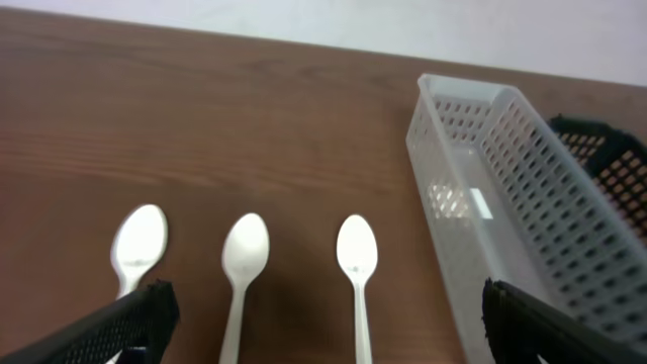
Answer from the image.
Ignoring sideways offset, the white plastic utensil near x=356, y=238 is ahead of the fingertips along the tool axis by 0.179 meters.
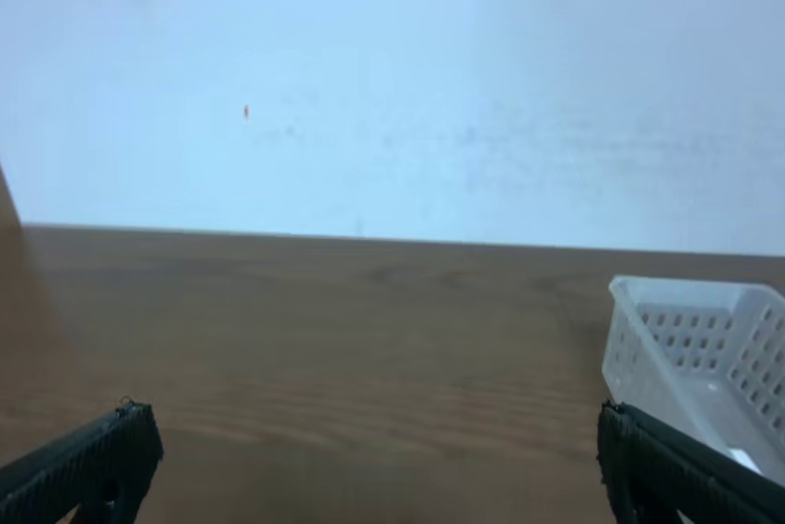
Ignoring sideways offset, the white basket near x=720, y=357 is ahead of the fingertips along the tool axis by 0.250 meters.
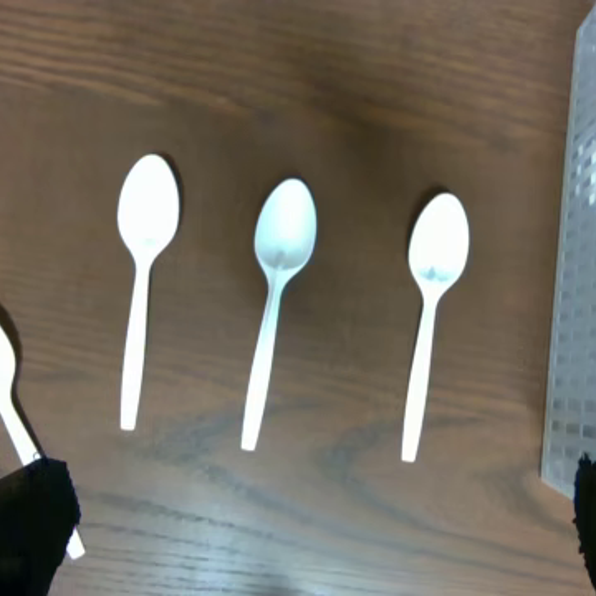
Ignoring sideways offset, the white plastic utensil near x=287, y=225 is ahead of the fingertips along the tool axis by 0.249 meters.
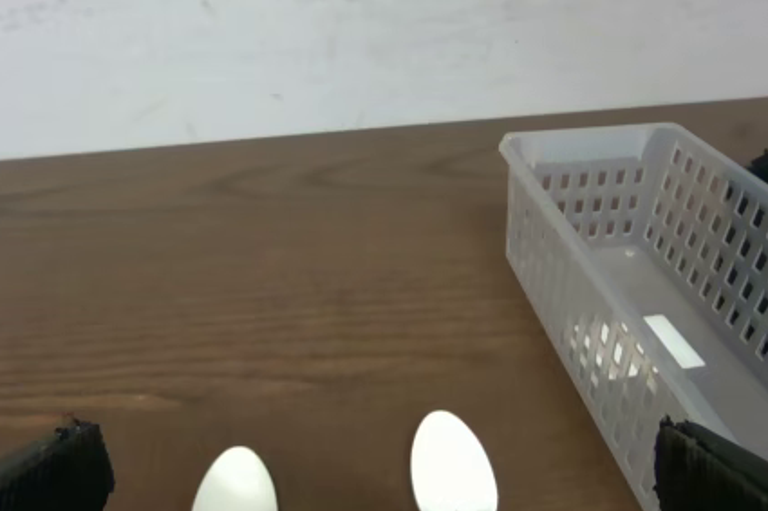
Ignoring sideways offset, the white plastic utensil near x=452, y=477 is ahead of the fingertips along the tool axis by 0.120 meters.
